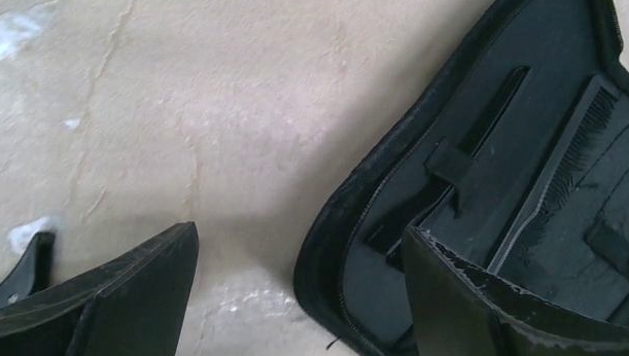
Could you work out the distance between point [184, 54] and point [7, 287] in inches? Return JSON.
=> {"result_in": 3.8}
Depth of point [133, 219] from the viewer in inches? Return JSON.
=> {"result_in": 6.5}
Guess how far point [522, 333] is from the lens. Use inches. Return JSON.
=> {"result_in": 2.5}
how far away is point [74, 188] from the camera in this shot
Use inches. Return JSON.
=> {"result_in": 6.2}
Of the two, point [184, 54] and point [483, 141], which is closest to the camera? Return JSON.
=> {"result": "point [184, 54]"}
